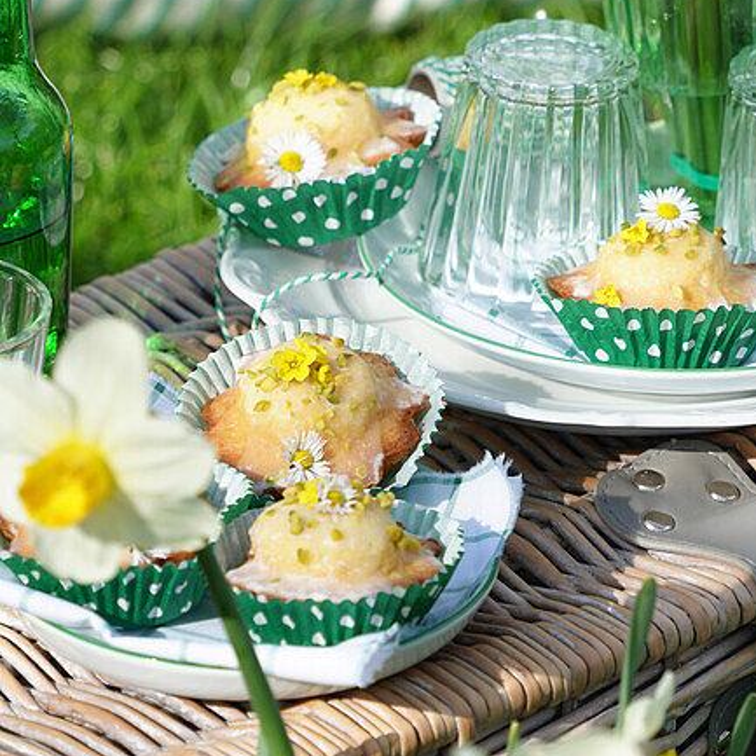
**Depth of the white serving platter at (596, 388) from the viewer?
1) 102 centimetres
2) 169 centimetres
3) 277 centimetres
4) 62 centimetres**
1

**What distance is the green polka dot paper cup at (287, 332) from the camera at?
1) 63 centimetres
2) 101 centimetres**
2

**Estimate the camera's range to the point at (666, 350).
1) 155 centimetres
2) 101 centimetres**
2

**If I'm looking through this camera, how far away is the glass vase?
1) 432 centimetres
2) 215 centimetres
3) 107 centimetres**
3

**Measure how far the white serving platter at (596, 388) and the glass vase at (711, 23) are from each other.
1) 29 centimetres
2) 20 centimetres
3) 13 centimetres**
3

**Measure the point at (512, 145) to the green polka dot paper cup at (287, 332), straight line.
1) 20 centimetres
2) 10 centimetres**
2

**How long would a straight line from the point at (351, 194) to the point at (666, 350) be?
1) 48 centimetres
2) 13 centimetres
3) 25 centimetres**
2

